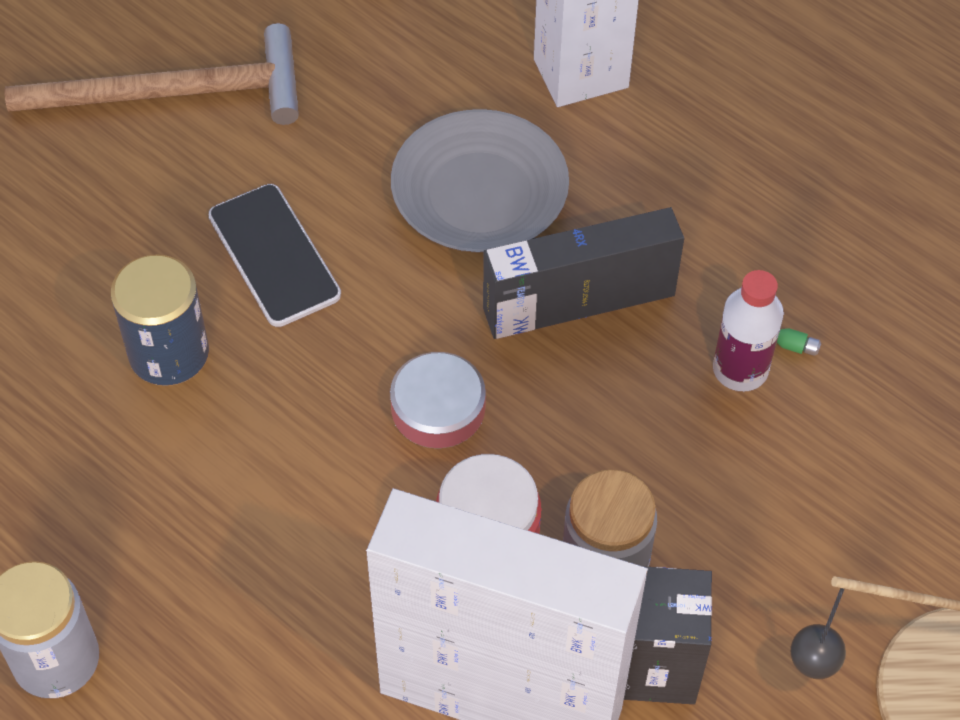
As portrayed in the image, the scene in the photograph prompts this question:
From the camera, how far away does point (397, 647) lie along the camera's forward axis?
1.497 meters

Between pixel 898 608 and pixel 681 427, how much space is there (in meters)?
0.249

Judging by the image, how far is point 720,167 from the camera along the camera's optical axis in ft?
6.185

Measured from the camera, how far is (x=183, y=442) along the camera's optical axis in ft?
5.634

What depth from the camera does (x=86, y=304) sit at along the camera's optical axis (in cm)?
179.5

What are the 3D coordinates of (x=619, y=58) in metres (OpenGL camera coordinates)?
(0.138, 0.297, -1.893)

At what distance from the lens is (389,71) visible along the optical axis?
76.68 inches

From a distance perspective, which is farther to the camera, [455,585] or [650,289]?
[650,289]

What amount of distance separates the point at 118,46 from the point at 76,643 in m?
0.698

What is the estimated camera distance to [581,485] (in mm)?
1588

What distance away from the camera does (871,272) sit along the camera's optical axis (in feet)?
5.971

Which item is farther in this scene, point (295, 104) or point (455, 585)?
point (295, 104)

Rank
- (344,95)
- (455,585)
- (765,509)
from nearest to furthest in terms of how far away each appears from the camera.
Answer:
1. (455,585)
2. (765,509)
3. (344,95)

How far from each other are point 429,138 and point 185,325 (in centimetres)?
34.3

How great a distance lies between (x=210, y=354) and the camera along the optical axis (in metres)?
1.767

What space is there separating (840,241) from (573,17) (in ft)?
1.093

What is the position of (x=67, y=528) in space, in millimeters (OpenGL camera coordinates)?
(-359, -147, -1671)

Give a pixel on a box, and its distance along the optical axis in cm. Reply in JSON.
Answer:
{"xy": [581, 272], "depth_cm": 172.3}
